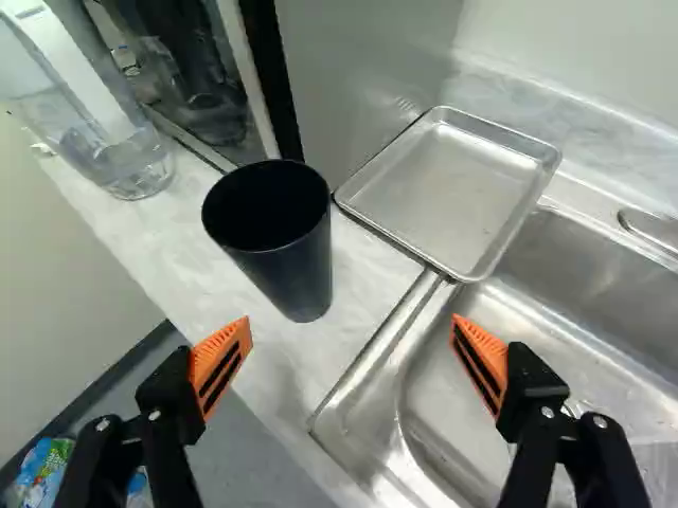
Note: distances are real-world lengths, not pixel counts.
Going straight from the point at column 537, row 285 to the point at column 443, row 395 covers 27 centimetres.
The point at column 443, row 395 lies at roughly 45 centimetres from the camera.
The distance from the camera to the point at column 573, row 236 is 39 centimetres.
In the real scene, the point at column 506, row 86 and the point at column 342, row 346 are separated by 50 centimetres, point to point.
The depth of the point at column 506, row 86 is 42 centimetres.
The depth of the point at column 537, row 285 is 48 centimetres.
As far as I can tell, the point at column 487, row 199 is 39 centimetres from the camera.
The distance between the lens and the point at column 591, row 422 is 10 centimetres.
